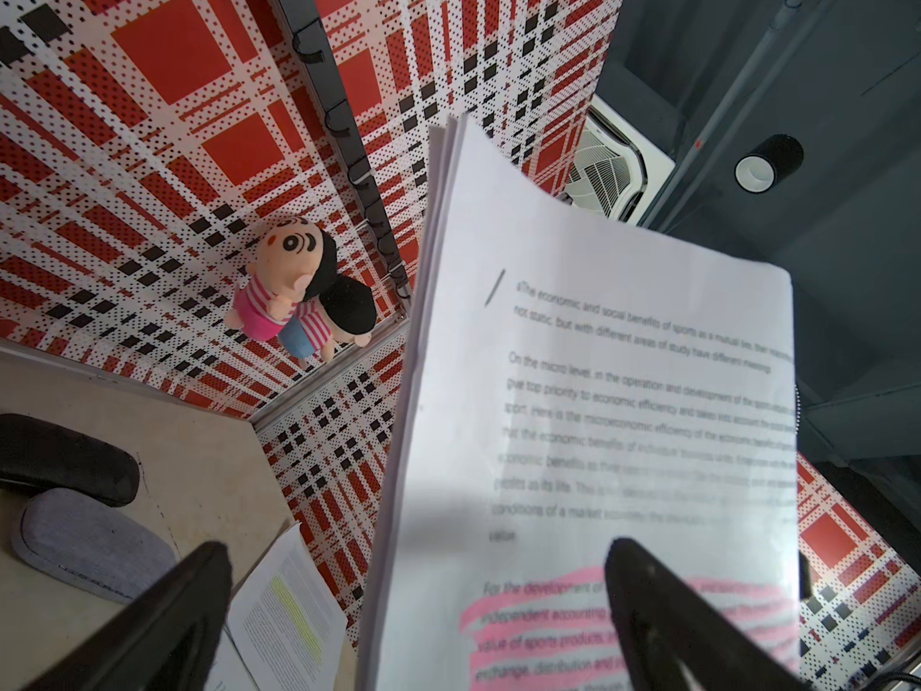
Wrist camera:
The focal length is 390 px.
- Would the gripper's fingertips need to travel more than 30 cm in a straight line to reach the black case @ <28, 454>?
A) No
B) Yes
- B
- Does the distance from the fingertips to the grey case @ <74, 537>, in a straight line, come to more than 20 cm?
A) Yes
B) No
- A
